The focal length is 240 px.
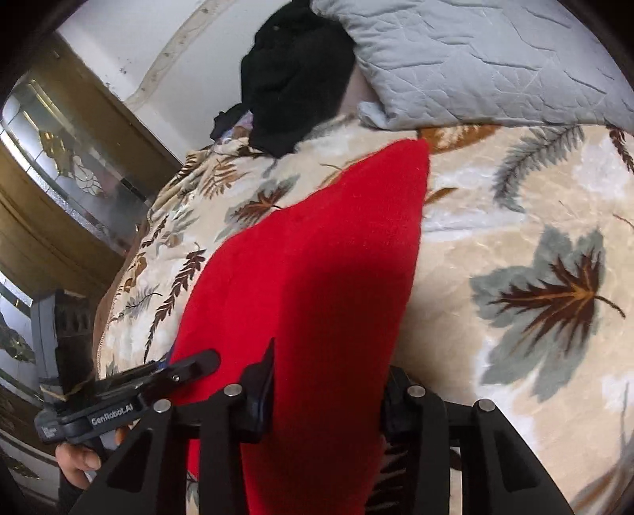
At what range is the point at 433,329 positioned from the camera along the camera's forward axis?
6.48 inches

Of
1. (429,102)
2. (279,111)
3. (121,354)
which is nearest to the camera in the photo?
(429,102)

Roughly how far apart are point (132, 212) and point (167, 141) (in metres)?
0.428

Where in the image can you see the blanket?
(535, 258)

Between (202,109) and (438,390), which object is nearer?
(438,390)

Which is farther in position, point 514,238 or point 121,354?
point 121,354

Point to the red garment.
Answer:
[317, 269]

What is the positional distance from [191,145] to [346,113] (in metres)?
1.081

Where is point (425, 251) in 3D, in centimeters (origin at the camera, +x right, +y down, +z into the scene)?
(9.2, -2.3, 20.0)

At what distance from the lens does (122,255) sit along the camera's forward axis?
2.962 feet

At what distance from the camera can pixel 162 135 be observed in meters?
0.935

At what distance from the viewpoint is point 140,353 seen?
32.0 cm

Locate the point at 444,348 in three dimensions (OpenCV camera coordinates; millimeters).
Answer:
(88, 50, 153)

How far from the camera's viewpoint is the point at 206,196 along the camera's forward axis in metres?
0.504

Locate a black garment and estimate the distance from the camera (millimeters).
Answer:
(297,75), 355 millimeters

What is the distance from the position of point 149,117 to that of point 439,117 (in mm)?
1385

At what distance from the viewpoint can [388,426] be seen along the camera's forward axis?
2.64 inches

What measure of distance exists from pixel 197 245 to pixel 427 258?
0.382 meters

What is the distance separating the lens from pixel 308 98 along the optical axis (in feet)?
1.276

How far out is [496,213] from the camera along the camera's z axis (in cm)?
18.1

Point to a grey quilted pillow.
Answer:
(476, 60)
